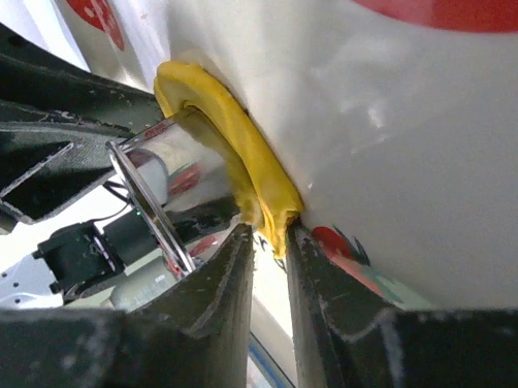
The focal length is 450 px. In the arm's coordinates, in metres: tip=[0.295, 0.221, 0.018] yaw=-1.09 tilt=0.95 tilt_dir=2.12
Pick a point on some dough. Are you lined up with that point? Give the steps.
Dough: pixel (228, 132)
Spot straight below the gripper: (273, 229)
Gap right in the image ≈ -0.025 m
Gap up in the image ≈ 0.025 m
Image right, in the arm's axes = (cos(yaw), sin(yaw)) = (cos(-1.09), sin(-1.09)) = (0.462, -0.887)
Image up, in the arm's axes = (-sin(yaw), cos(yaw)) = (0.887, 0.462)
Move = gap right * image right + gap up * image up = -0.025 * (0.462, -0.887) + 0.025 * (0.887, 0.462) = (0.011, 0.034) m
Target = tip + move = (0.295, 0.221) + (0.011, 0.034) = (0.306, 0.255) m
Length of the move = sqrt(0.011^2 + 0.034^2) = 0.036 m
Lined up (within 0.02 m)? 0.036 >= 0.02, so no
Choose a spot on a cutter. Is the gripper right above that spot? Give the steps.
Cutter: pixel (151, 199)
Spot straight below the gripper: (273, 229)
Gap right in the image ≈ -0.023 m
Gap up in the image ≈ 0.017 m
Image right, in the arm's axes = (cos(yaw), sin(yaw)) = (cos(-1.09), sin(-1.09)) = (0.462, -0.887)
Image up, in the arm's axes = (-sin(yaw), cos(yaw)) = (0.887, 0.462)
Move = gap right * image right + gap up * image up = -0.023 * (0.462, -0.887) + 0.017 * (0.887, 0.462) = (0.004, 0.028) m
Target = tip + move = (0.295, 0.221) + (0.004, 0.028) = (0.299, 0.249) m
Length of the move = sqrt(0.004^2 + 0.028^2) = 0.028 m
Lined up (within 0.02 m)? 0.028 >= 0.02, so no
